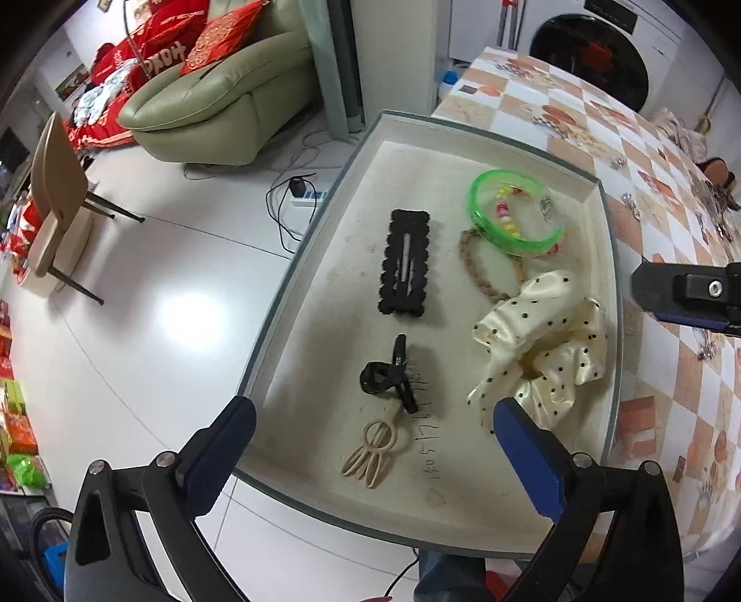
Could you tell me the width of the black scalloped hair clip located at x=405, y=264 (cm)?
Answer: About 2.9 centimeters, judging by the image.
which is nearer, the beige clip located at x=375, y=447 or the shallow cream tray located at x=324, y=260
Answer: The beige clip is closest.
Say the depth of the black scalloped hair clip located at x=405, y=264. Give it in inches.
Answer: Its depth is about 7.0 inches.
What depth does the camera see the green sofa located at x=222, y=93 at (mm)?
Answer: I'd estimate 514 millimeters.
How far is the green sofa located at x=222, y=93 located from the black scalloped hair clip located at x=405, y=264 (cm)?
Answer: The distance is about 79.0 centimeters.
